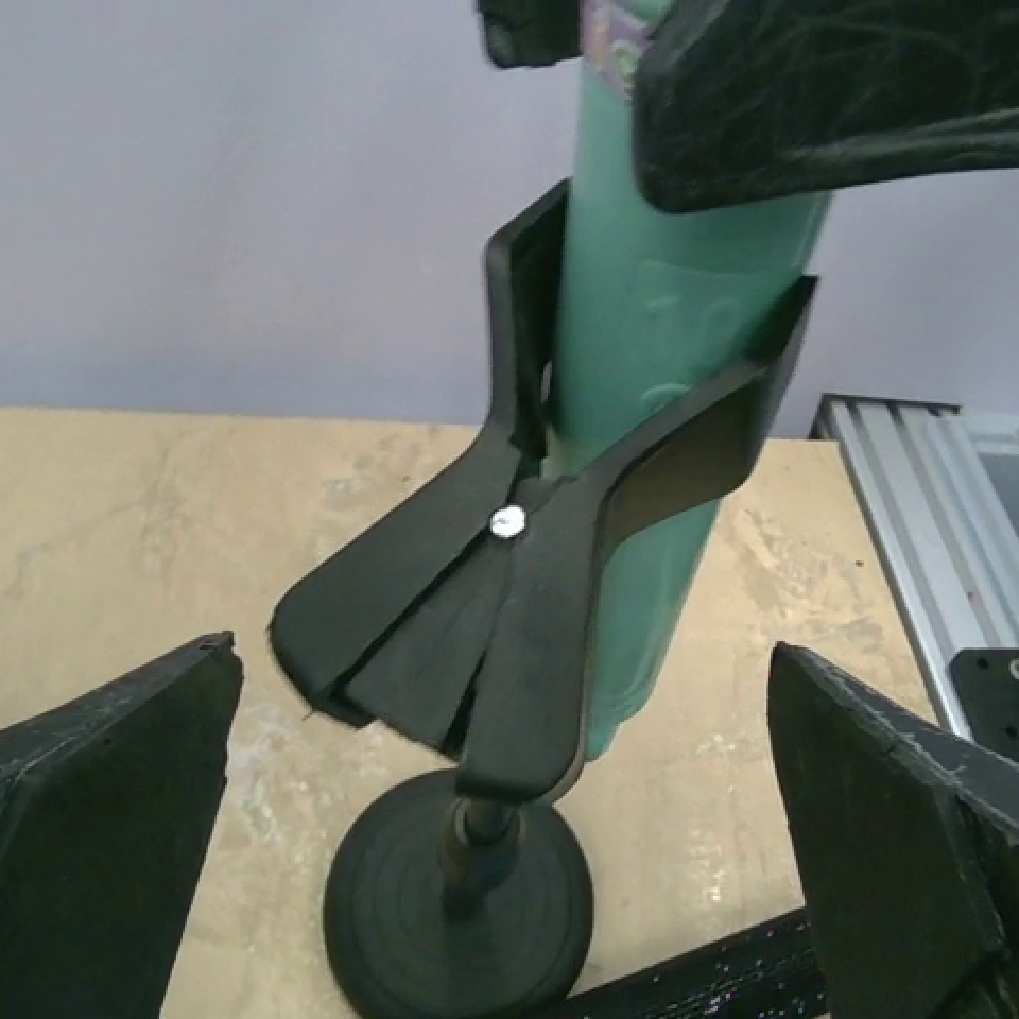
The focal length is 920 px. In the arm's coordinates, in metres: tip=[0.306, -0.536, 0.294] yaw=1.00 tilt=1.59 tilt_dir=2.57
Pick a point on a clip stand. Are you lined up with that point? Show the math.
Clip stand: pixel (436, 627)
Going straight down, the gripper lands at: (504, 666)
Gap right in the image: about -0.009 m
Gap up in the image: about -0.016 m, after correcting for the viewing angle (in raw pixels, the point is above the landing spot)
Image right, in the arm's axes = (cos(yaw), sin(yaw)) = (cos(1.00), sin(1.00)) = (0.540, 0.841)
Image up, in the arm's axes = (-sin(yaw), cos(yaw)) = (-0.841, 0.540)
Move = gap right * image right + gap up * image up = -0.009 * (0.540, 0.841) + (-0.016) * (-0.841, 0.540) = (0.009, -0.016) m
New position = tip + move = (0.306, -0.536) + (0.009, -0.016) = (0.315, -0.552) m
Length of the move = sqrt(0.009^2 + (-0.016)^2) = 0.018 m
Lined up (within 0.02 m)? 0.018 < 0.02, so yes
